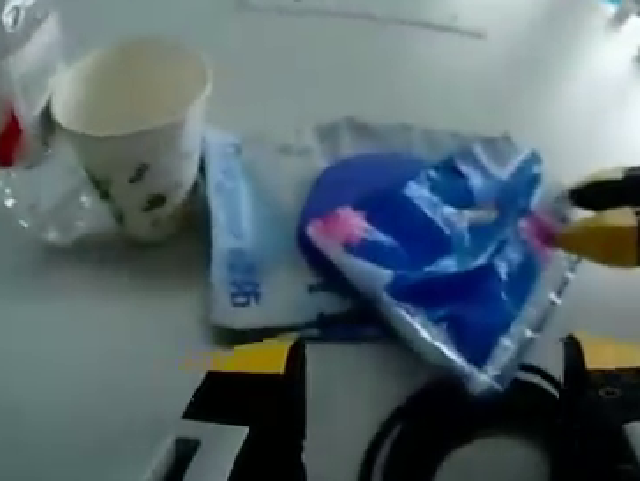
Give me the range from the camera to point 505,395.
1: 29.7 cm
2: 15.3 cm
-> 2
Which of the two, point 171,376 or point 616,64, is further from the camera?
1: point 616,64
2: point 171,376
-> 1
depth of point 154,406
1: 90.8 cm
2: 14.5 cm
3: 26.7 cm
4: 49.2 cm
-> 2
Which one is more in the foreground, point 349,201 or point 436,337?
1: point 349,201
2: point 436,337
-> 2
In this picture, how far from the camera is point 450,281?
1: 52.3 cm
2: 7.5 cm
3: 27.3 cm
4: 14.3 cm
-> 4
